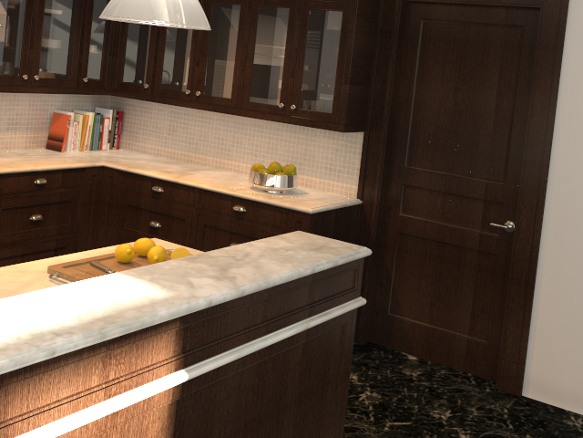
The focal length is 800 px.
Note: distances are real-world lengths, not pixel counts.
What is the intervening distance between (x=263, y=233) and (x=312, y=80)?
98 cm

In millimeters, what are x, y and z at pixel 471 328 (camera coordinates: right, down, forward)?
(1073, 642, 4991)

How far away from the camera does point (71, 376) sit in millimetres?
1871

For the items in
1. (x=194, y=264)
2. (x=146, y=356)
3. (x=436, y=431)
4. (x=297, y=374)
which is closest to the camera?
(x=146, y=356)

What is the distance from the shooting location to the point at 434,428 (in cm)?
423

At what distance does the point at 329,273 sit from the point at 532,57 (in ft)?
7.97

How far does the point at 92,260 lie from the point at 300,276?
2.89 ft

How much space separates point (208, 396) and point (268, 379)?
0.31 meters

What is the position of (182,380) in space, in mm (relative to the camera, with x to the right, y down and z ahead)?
(-284, 413, 2183)

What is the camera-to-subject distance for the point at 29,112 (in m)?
5.65

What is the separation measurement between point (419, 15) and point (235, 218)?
5.56 feet

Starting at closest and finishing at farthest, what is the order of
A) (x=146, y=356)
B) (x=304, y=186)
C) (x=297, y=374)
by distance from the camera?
(x=146, y=356), (x=297, y=374), (x=304, y=186)

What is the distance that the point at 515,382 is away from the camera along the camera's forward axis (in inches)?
188

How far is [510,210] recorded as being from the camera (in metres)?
4.75

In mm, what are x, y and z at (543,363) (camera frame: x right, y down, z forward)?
(1401, 788, 4689)

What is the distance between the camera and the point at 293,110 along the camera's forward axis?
502 centimetres

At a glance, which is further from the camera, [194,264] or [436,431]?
[436,431]

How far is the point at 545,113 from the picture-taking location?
449 centimetres

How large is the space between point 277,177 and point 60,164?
1.44 meters

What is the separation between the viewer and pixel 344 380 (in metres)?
3.06

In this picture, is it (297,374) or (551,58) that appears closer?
(297,374)

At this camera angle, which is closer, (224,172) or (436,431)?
(436,431)

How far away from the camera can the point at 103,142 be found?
6.06 metres
